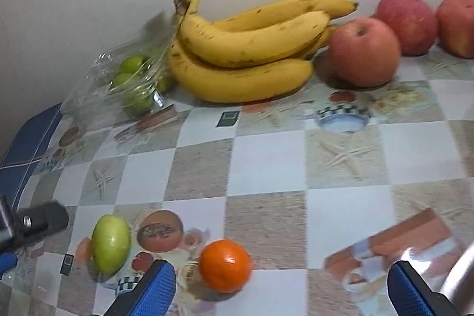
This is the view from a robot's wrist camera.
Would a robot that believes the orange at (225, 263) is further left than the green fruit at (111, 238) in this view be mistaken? yes
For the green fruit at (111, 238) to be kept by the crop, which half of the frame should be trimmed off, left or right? right
